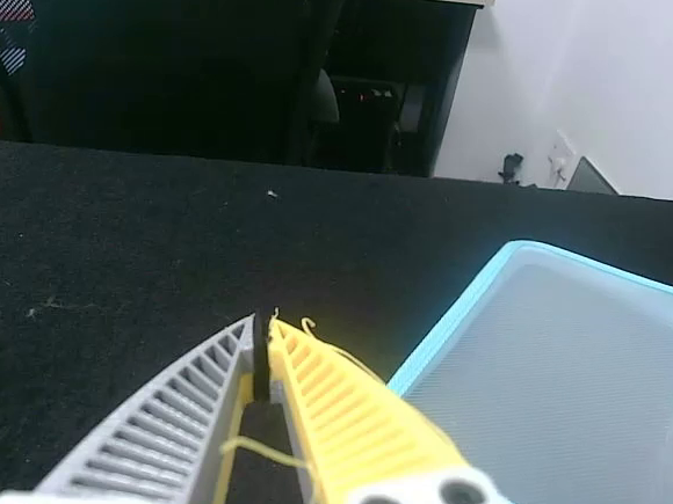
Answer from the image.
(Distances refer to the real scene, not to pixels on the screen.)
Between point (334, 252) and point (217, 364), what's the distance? 10.8 inches
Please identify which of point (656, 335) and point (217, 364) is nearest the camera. point (217, 364)
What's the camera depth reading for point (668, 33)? 42.9 inches
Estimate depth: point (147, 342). 11.8 inches
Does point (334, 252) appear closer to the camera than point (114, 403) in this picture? no
